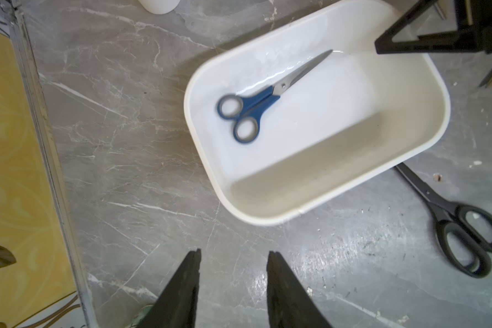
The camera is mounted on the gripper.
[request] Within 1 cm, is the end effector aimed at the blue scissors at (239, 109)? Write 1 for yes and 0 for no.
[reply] 0
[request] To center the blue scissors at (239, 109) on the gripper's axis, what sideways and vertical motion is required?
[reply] right 1.2 cm, up 2.9 cm
